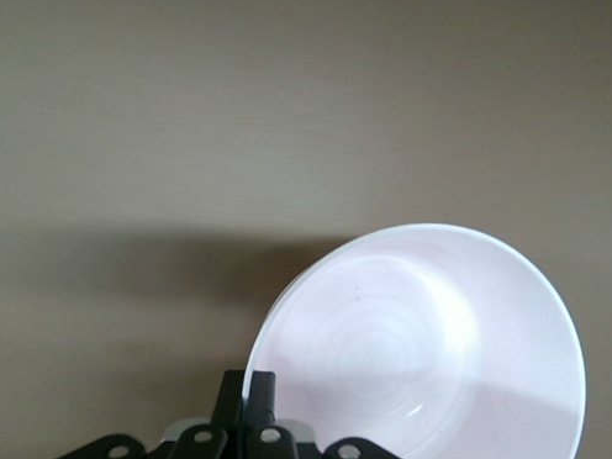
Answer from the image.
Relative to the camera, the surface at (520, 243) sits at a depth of 246mm.
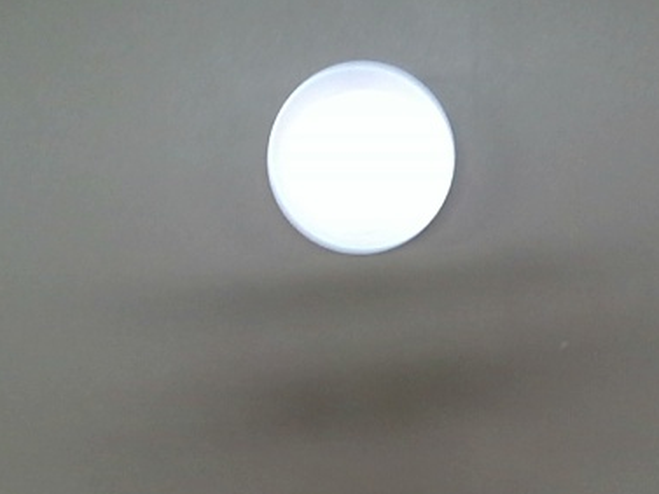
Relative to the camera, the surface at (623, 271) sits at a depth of 484mm.
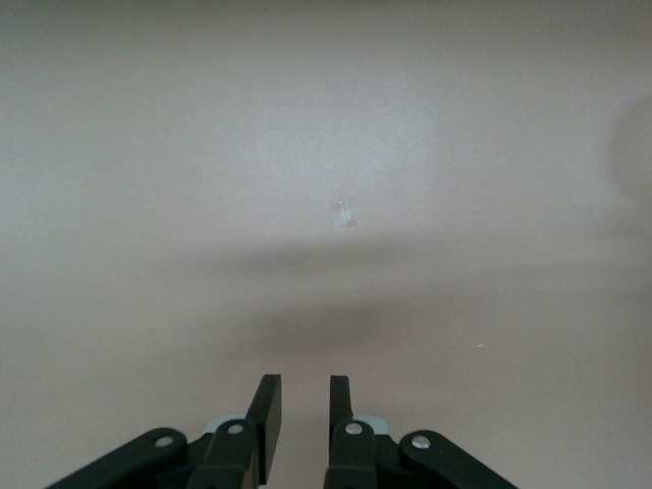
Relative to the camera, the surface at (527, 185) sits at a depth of 419mm.
